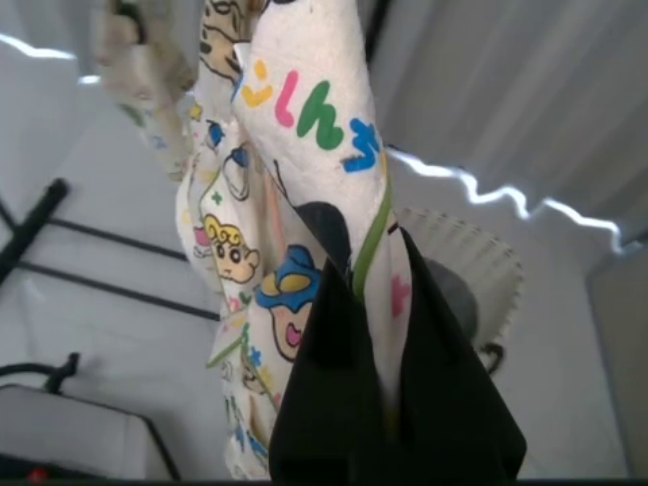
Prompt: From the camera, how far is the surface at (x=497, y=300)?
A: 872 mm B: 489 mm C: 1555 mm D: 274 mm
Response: A

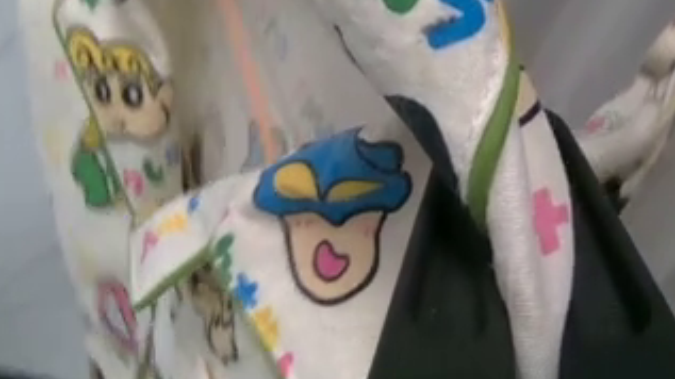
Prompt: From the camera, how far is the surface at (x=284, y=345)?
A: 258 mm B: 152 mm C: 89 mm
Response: B

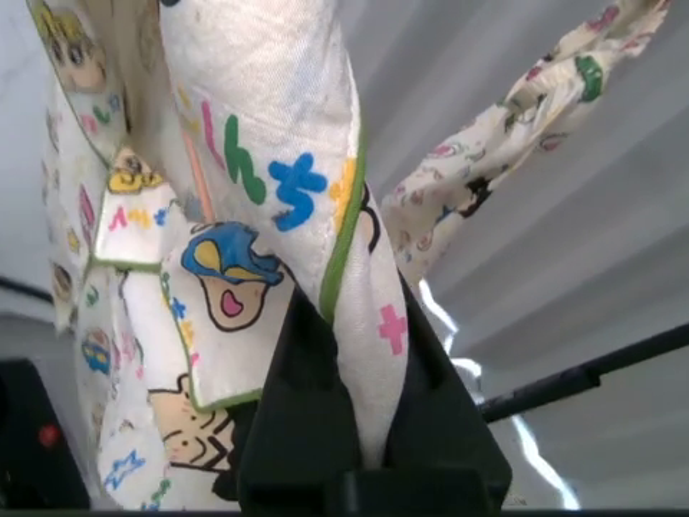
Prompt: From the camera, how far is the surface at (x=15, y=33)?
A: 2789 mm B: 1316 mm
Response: B

